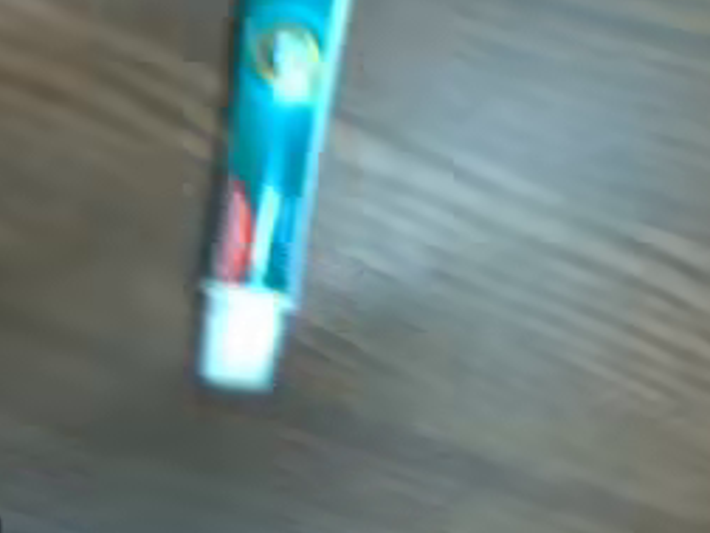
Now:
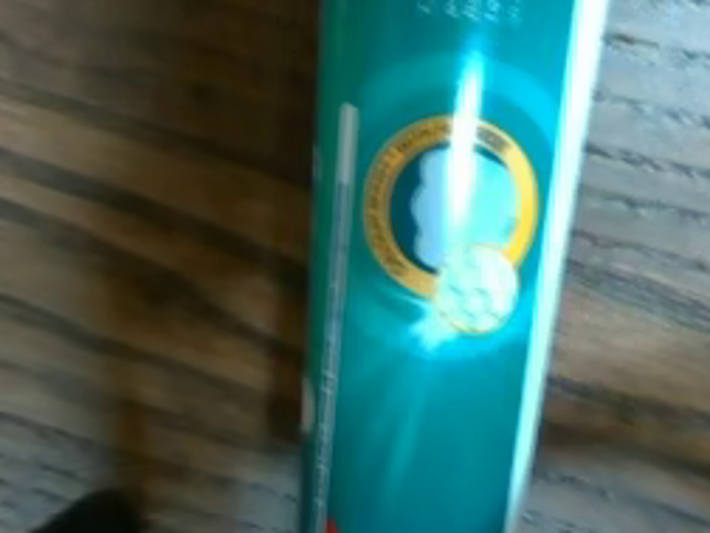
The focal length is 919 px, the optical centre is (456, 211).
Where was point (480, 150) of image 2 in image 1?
[300, 37]
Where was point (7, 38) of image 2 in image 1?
[108, 0]
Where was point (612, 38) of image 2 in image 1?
[354, 21]
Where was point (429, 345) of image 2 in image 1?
[279, 106]
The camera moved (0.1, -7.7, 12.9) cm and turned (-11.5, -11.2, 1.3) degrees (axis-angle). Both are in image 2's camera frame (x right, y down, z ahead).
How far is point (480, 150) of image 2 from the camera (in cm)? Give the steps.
Same point in image 1: (300, 37)
Lens distortion: small
Without the rotation = (300, 37) rotated by (11.5, 11.2, -1.3) degrees = (472, -159)
Disparity in y = -159 - 150 = -309 px
Pixels from centre = -159 - 211 = -370 px
Depth = (focal length · move down - pixels from centre · move ahead) / disparity = (919 · (-7.7) - (-370) · 12.9) / (-309) = (-7076.3 - (-4773)) / (-309) = -2303.3 / (-309) = 7.5 cm
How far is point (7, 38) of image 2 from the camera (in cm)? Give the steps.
Same point in image 1: (108, 0)
Lens distortion: small
Without the rotation = (108, 0) rotated by (11.5, 11.2, -1.3) degrees = (279, -183)
Disparity in x = 279 - 7 = 272 px
Pixels from centre = 279 - 456 = -177 px
Depth = (focal length · move right - pixels from centre · move ahead) / disparity = (919 · 0.1 - (-177) · 12.9) / 272 = (91.9 - (-2283.3)) / 272 = 2375.2 / 272 = 8.7 cm
